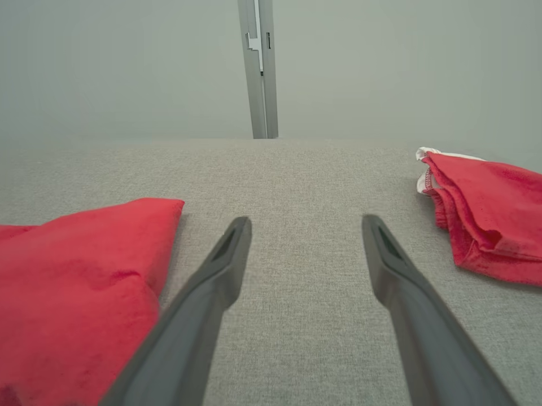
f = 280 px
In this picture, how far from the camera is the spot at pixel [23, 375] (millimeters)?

154 mm

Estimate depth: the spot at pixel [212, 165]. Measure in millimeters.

384 mm

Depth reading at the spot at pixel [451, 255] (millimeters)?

232 mm

